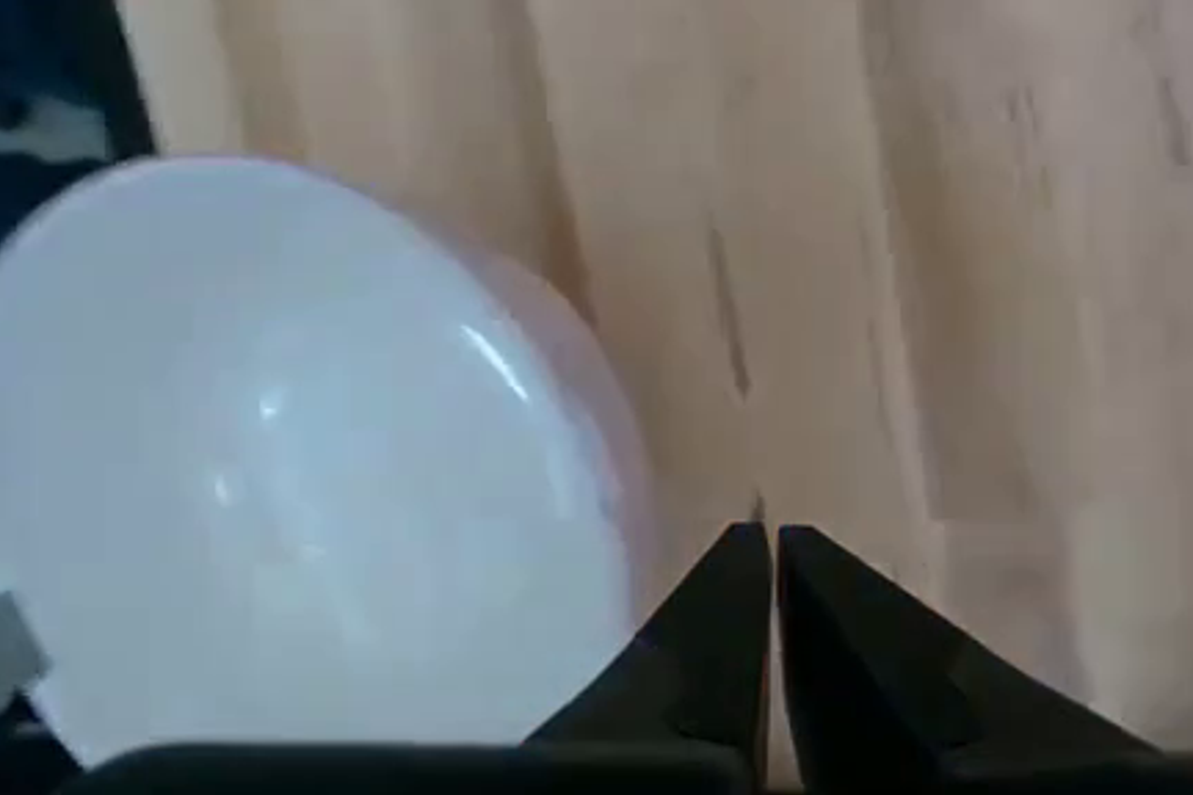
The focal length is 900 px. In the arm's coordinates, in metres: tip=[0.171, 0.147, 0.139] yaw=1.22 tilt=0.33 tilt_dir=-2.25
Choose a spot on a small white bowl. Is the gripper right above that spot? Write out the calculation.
Small white bowl: pixel (302, 470)
Going straight down, the gripper lands at: (887, 347)
Offset right in the image: about -0.159 m
Offset up in the image: about -0.039 m
Image right, in the arm's axes = (cos(yaw), sin(yaw)) = (cos(1.22), sin(1.22)) = (0.344, 0.939)
Image up, in the arm's axes = (-sin(yaw), cos(yaw)) = (-0.939, 0.344)
Move = offset right * image right + offset up * image up = -0.159 * (0.344, 0.939) + (-0.039) * (-0.939, 0.344) = (-0.018, -0.163) m
New position = tip + move = (0.171, 0.147) + (-0.018, -0.163) = (0.153, -0.016) m
Distance to move = sqrt((-0.018)^2 + (-0.163)^2) = 0.164 m
Lined up (within 0.02 m)? 0.164 >= 0.02, so no
